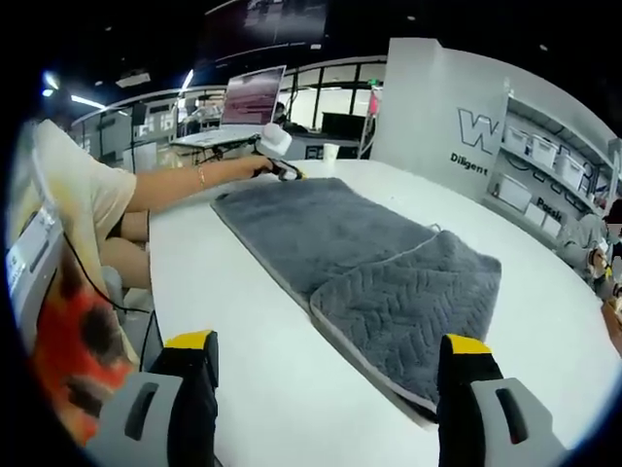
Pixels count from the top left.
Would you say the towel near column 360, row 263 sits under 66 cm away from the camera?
yes
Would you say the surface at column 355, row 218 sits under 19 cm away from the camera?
no
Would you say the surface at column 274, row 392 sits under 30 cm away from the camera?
yes
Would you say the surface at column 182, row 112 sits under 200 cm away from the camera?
no
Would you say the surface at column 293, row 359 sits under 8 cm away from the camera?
no
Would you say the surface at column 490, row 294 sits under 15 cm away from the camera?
no
